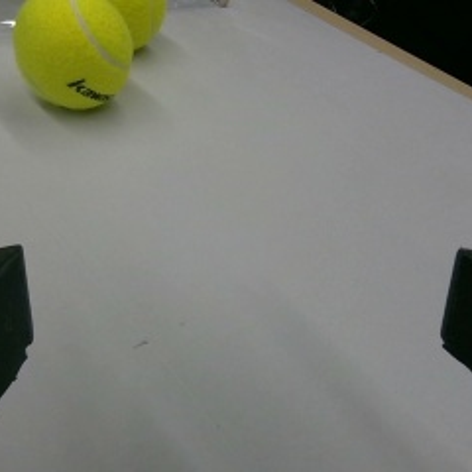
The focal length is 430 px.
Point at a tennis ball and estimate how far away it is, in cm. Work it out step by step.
Position in the image: (71, 36)
Edges: (16, 55), (130, 55)
Size in the image = 130 - 16 = 114 px
Physical size ≈ 6.1 cm
Depth = focal length · physical size / size in the image = 430 · 6.1 / 114 = 23.0 cm
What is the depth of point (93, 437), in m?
0.14
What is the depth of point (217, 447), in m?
0.15
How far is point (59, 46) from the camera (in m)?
0.22
